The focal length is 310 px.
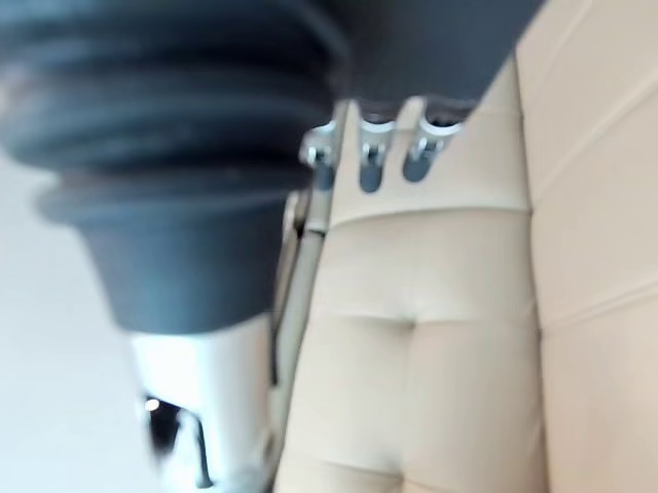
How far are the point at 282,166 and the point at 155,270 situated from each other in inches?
1.61

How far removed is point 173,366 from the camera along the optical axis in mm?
89

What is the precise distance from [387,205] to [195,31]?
2.063 feet

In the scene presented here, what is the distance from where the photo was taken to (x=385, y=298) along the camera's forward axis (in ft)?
1.795

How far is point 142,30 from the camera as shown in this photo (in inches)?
1.52

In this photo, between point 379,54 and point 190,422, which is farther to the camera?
point 190,422

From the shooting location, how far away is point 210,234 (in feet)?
0.233

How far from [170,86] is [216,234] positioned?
0.031 m

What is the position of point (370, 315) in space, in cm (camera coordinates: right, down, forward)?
(8.8, 10.1, 54.2)

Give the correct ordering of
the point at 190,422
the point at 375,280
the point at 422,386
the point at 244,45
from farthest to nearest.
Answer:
the point at 375,280 > the point at 422,386 > the point at 190,422 > the point at 244,45

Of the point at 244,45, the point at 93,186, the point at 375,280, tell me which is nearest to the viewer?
the point at 244,45

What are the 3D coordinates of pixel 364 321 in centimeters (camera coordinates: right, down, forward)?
(7.7, 11.1, 54.2)

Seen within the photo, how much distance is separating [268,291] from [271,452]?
0.557m

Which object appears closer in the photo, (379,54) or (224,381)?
(379,54)

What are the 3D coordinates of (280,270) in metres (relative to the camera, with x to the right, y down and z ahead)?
(-0.091, 0.027, 0.699)

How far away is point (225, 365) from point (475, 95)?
94mm

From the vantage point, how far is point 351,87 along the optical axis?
0.059 metres

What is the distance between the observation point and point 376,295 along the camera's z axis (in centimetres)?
55.5

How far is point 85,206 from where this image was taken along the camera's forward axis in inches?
2.50

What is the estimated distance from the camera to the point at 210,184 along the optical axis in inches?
2.37

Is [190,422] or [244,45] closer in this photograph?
[244,45]

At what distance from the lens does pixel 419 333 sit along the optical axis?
0.493 meters

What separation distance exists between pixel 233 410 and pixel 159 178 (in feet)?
0.206
